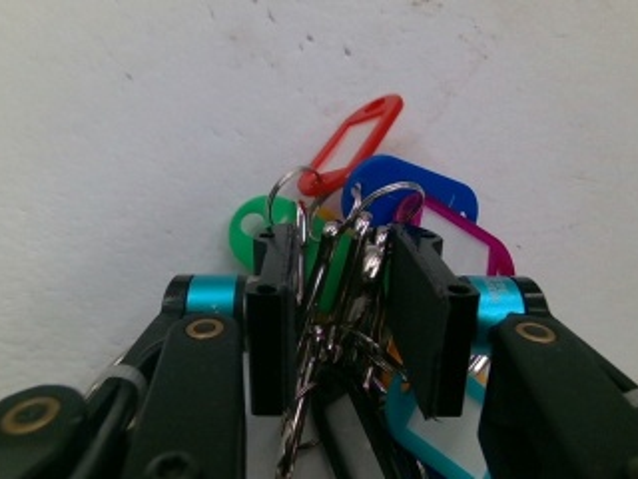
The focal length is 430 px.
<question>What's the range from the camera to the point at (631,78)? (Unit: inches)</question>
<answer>Roughly 6.9 in</answer>
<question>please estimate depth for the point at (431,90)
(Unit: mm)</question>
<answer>Roughly 156 mm</answer>
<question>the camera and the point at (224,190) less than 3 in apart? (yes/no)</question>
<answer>No</answer>
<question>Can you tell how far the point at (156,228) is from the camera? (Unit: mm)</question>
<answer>Roughly 121 mm</answer>
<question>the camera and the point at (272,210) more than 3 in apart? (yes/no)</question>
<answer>Yes</answer>
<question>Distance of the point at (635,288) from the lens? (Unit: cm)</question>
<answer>Roughly 14.3 cm</answer>
